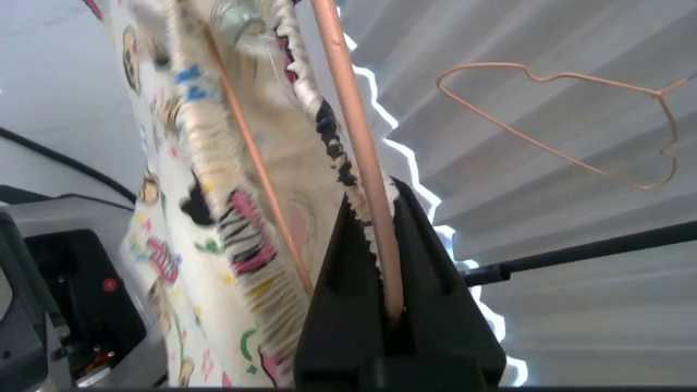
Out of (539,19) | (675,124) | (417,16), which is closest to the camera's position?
(675,124)

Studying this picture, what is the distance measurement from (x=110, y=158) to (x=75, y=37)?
41.9 centimetres

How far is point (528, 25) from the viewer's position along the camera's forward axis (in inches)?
41.09

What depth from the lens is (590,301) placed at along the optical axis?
1154 mm

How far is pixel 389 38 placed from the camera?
4.825 feet

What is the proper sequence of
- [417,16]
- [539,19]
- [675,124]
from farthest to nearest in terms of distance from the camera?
[417,16] > [539,19] > [675,124]

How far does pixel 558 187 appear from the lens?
1121 mm

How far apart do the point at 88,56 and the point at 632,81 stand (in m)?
1.56

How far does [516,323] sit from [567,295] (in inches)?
11.50

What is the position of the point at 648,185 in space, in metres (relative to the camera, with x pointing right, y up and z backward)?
(0.833, 0.020, -0.941)

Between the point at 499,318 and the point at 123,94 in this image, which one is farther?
the point at 499,318

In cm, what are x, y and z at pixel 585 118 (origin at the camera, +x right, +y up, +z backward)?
(70.4, 21.8, -101.0)

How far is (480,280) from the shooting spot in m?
0.62

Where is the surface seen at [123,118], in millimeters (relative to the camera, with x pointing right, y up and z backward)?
(-672, 229, -1068)

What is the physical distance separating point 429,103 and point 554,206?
23.36 inches

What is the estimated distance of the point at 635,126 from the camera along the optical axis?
0.92 metres

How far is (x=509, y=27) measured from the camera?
108.7 cm

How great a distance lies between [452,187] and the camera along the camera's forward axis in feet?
4.83

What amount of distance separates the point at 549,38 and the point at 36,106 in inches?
57.67

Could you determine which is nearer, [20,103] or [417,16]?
[20,103]

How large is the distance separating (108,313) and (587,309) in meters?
1.40

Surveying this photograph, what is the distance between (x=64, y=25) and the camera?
1.08 m

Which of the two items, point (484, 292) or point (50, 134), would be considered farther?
point (484, 292)
